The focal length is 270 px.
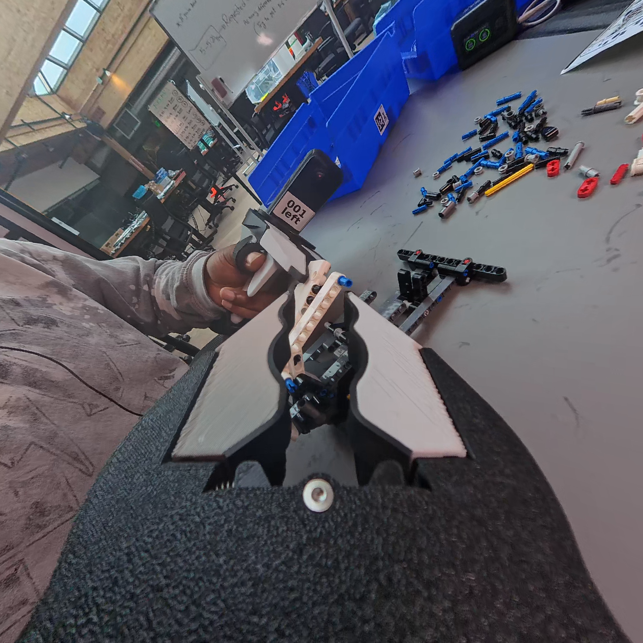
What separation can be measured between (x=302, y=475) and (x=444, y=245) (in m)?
0.235

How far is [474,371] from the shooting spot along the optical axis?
17.6cm

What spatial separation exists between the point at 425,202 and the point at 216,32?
2411mm

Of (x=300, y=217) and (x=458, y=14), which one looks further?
(x=458, y=14)

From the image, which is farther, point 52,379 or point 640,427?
point 52,379

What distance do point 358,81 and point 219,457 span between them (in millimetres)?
505

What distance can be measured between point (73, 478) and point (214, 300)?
7.56 inches

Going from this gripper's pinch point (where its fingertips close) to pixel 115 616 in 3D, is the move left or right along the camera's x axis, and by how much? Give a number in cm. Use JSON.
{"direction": "left", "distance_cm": 2.9}

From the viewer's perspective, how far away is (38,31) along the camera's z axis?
3370 mm

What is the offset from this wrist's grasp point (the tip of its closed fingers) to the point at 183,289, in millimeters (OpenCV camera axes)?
(-177, -26, 193)

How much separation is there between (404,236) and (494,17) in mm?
358

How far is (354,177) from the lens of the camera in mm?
406

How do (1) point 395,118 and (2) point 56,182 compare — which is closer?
(1) point 395,118

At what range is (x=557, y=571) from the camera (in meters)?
0.046

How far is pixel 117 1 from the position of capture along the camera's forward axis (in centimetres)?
421.8

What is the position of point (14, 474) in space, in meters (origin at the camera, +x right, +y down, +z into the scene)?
(-0.213, 0.106, 0.187)

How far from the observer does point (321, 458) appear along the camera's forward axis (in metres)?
0.212

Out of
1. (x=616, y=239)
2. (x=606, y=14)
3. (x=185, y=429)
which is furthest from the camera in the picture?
(x=606, y=14)

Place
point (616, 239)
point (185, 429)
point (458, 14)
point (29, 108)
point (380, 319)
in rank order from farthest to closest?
point (29, 108)
point (458, 14)
point (616, 239)
point (380, 319)
point (185, 429)

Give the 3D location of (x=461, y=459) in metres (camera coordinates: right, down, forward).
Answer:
(0.032, 0.032, 0.062)

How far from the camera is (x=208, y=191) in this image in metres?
4.301

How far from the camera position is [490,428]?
0.225 ft

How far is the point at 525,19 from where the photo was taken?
14.68 inches

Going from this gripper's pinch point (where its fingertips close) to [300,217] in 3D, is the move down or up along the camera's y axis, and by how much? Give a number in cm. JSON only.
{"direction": "up", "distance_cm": 10.5}

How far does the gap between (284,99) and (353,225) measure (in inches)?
119.82

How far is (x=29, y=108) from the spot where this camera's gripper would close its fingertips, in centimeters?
735.1

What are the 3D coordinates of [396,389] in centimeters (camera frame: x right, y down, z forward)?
(2.2, 2.0, 7.9)
